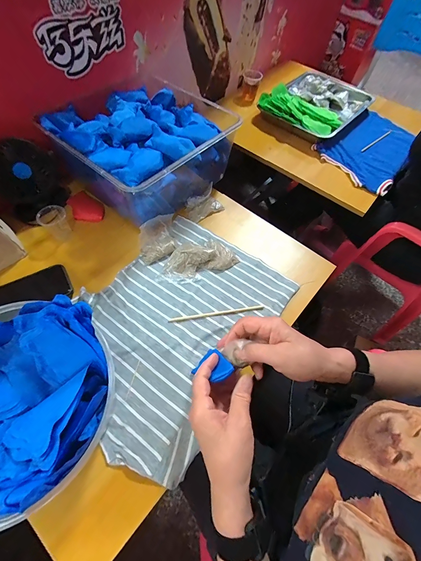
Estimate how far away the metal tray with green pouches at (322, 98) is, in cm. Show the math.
Edge pixels: (257, 106), (373, 99)
Actual size ≈ 38.2 cm
Apparent size = sqrt((373 - 257)^2 + (106 - 99)^2) = 116 px
Focal length ≈ 260 px
Depth = focal length * actual size / apparent size = 260 * 38.2 / 116 = 85.6 cm
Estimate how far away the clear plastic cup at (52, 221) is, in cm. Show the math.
Edge pixels: (36, 223), (69, 223)
Actual size ≈ 6.2 cm
Apparent size = 69 - 36 = 33 px
Depth = focal length * actual size / apparent size = 260 * 6.2 / 33 = 48.8 cm
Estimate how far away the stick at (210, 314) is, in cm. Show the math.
Edge pixels: (168, 321), (264, 307)
Actual size ≈ 16.9 cm
Apparent size = sqrt((264 - 168)^2 + (321 - 307)^2) = 97 px
Depth = focal length * actual size / apparent size = 260 * 16.9 / 97 = 45.3 cm
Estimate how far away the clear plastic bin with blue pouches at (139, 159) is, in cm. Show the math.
Edge pixels: (99, 199), (226, 110)
Actual size ≈ 33.4 cm
Apparent size = sqrt((226 - 99)^2 + (199 - 110)^2) = 155 px
Depth = focal length * actual size / apparent size = 260 * 33.4 / 155 = 56.0 cm
